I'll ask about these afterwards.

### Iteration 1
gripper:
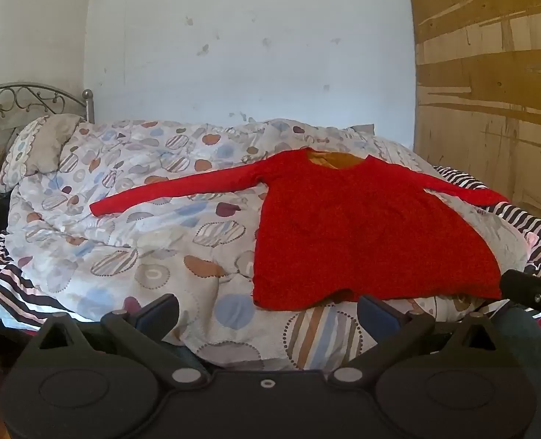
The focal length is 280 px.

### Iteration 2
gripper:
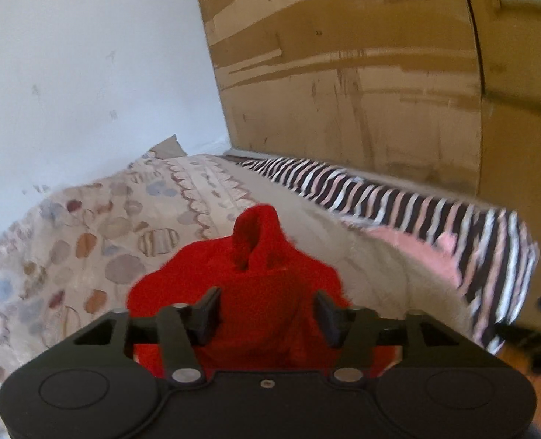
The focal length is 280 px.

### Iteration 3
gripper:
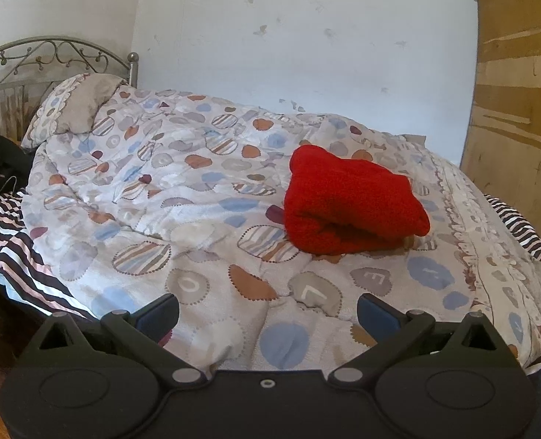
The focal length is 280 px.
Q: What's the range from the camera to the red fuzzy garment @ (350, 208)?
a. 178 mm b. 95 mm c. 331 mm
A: c.
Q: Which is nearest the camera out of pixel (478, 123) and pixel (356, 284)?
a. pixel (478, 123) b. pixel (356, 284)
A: b.
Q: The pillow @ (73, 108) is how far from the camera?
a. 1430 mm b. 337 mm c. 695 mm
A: c.
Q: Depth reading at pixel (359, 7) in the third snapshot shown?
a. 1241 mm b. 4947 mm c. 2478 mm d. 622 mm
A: a.
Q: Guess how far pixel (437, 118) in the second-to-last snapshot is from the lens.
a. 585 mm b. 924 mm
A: a.
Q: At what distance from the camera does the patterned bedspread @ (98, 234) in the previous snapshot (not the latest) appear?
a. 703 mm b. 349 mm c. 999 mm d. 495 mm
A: d.
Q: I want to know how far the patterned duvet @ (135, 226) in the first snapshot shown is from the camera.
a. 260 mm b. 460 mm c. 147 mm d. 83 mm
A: b.
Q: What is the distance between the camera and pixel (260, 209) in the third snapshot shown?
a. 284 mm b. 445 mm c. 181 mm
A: b.
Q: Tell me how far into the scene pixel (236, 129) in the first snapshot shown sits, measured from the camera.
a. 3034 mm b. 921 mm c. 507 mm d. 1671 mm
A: b.
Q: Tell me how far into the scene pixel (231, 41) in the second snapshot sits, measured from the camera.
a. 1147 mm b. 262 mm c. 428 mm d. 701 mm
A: a.
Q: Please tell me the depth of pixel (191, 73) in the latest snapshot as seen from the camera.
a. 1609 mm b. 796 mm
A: a.
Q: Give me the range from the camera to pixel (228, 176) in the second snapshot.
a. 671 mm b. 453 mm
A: a.
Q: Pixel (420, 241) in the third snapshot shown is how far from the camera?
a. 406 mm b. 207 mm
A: a.
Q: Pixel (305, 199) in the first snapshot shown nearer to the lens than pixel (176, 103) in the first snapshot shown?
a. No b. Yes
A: b.
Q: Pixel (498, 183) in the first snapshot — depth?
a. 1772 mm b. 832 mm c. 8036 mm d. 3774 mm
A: b.
